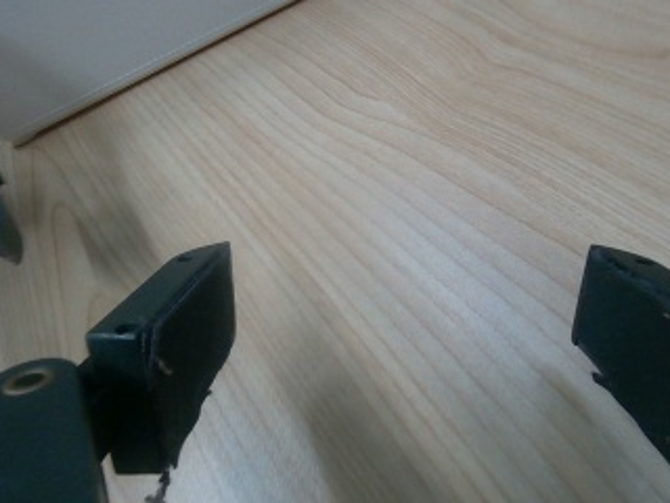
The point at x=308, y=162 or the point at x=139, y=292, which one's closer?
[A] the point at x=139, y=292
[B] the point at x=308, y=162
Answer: A
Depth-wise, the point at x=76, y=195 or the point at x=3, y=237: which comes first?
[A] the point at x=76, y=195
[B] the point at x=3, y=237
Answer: B
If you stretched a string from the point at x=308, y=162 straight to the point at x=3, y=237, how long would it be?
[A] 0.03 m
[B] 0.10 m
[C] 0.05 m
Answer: B
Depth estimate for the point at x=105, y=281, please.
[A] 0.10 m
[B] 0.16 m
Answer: B
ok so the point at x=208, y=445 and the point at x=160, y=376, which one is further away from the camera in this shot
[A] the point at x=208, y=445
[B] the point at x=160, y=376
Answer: A
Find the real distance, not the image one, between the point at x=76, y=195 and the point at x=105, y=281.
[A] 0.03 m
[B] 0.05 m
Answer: B
